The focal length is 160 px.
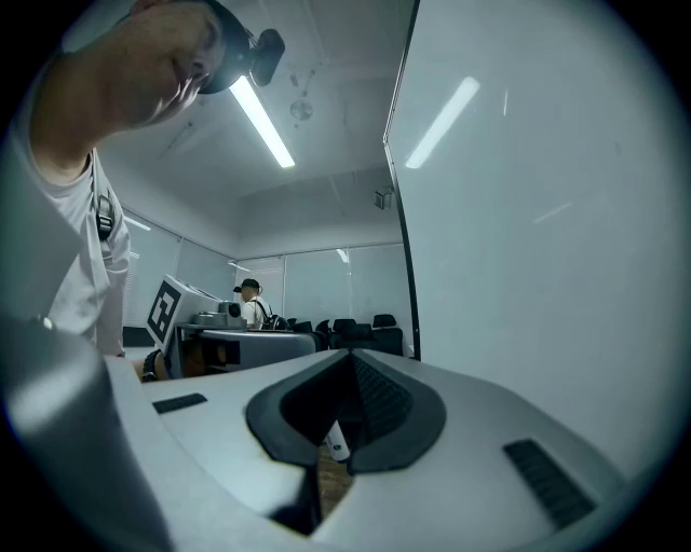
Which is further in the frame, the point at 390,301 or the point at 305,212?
the point at 305,212

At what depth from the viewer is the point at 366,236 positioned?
260.6 centimetres

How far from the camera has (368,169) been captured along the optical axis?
99.71 inches

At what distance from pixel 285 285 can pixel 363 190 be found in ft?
7.144

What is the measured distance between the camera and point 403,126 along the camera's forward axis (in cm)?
23.4

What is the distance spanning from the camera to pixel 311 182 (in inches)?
109.25

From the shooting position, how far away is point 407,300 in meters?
2.338

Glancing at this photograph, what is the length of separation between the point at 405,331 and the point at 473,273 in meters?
2.397

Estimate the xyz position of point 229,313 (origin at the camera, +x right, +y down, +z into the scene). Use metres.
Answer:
(-0.139, 0.048, 0.164)

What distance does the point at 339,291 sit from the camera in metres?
2.511

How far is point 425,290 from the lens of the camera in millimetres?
223

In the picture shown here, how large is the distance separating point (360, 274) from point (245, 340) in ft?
7.927

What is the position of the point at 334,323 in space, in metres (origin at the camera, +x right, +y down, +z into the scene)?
(-0.202, 0.758, 2.343)

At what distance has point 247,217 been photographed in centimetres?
302.9

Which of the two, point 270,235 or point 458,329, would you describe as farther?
point 270,235

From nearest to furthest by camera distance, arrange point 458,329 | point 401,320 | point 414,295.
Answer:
1. point 458,329
2. point 414,295
3. point 401,320

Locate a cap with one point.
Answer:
[251, 284]

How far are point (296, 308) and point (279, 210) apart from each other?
1914 millimetres
